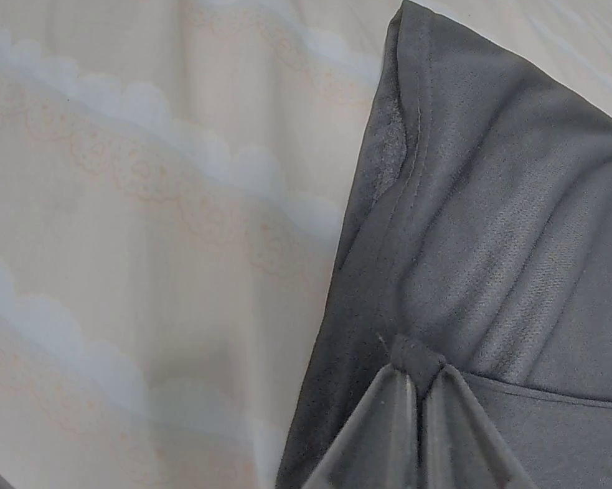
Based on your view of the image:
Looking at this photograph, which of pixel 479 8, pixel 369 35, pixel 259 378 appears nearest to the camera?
pixel 259 378

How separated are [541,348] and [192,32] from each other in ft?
0.668

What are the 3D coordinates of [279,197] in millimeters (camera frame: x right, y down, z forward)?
(-10, -16, 115)

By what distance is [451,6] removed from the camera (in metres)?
0.159

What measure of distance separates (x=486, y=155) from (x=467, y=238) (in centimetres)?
4.4

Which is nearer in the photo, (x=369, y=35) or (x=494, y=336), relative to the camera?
(x=494, y=336)

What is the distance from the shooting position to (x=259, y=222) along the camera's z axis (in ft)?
0.367

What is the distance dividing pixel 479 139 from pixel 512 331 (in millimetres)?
86

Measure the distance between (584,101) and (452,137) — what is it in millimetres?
130

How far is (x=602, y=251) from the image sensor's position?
0.130m

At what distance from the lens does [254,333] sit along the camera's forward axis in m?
0.105

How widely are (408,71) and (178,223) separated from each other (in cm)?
10.9

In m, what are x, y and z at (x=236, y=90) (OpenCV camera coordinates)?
(-0.030, -0.058, 0.121)

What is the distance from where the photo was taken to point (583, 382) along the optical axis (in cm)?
11.3

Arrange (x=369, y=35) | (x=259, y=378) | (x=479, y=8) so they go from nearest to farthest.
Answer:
1. (x=259, y=378)
2. (x=369, y=35)
3. (x=479, y=8)

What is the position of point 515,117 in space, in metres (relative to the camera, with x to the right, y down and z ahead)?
(0.106, -0.066, 0.135)

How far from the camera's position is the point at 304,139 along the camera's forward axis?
0.399 feet

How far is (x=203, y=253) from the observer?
0.108 meters

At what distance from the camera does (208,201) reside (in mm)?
112

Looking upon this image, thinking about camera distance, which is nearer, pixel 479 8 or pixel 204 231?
pixel 204 231

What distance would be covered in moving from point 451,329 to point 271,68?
0.126 m

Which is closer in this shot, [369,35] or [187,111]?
[187,111]

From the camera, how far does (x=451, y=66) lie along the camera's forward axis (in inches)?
4.81
